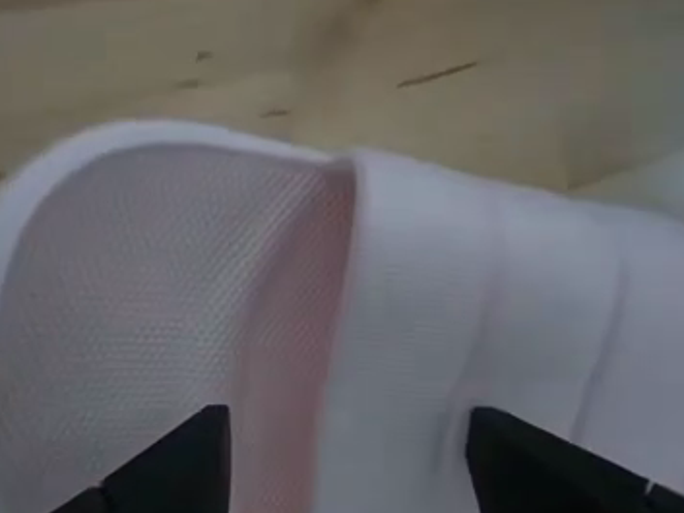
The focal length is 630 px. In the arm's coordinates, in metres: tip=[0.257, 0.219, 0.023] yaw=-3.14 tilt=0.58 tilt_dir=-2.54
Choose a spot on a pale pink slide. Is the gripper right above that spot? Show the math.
Pale pink slide: at (361, 291)
Going straight down, the gripper lands at: (314, 430)
Error right in the image ≈ 0.005 m
Error up in the image ≈ 0.027 m
Image right, in the arm's axes = (cos(yaw), sin(yaw)) = (cos(-3.14), sin(-3.14)) = (-1.000, -0.002)
Image up, in the arm's axes = (-sin(yaw), cos(yaw)) = (0.002, -1.000)
Move = error right * image right + error up * image up = 0.005 * (-1.000, -0.002) + 0.027 * (0.002, -1.000) = (-0.005, -0.027) m
Goal = tip + move = (0.257, 0.219) + (-0.005, -0.027) = (0.252, 0.192) m
Distance to move = sqrt((-0.005)^2 + (-0.027)^2) = 0.027 m
Lined up (within 0.02 m)? 0.027 >= 0.02, so no
